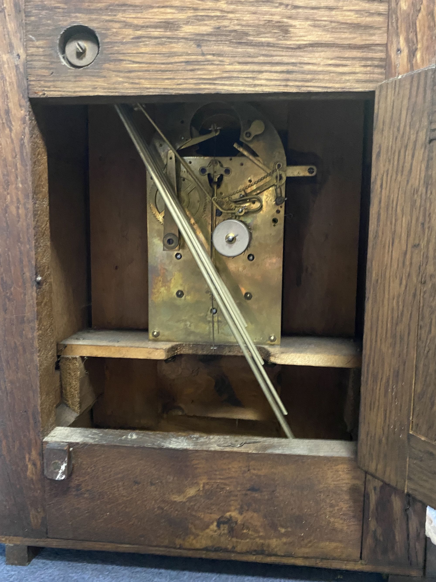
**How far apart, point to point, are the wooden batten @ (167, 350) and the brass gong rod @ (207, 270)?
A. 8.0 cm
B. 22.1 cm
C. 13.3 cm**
A. 8.0 cm

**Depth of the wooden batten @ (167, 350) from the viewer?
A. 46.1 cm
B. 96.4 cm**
A. 46.1 cm

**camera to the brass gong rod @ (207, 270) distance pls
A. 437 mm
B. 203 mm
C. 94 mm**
A. 437 mm

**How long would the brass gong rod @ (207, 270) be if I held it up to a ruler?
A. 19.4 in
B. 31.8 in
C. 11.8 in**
C. 11.8 in

